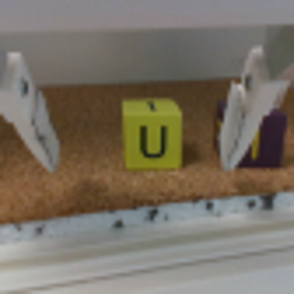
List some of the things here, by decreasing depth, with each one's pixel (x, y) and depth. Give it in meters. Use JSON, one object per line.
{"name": "purple cube", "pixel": [267, 145], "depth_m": 0.217}
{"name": "yellow letter cube", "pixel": [152, 127], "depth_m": 0.208}

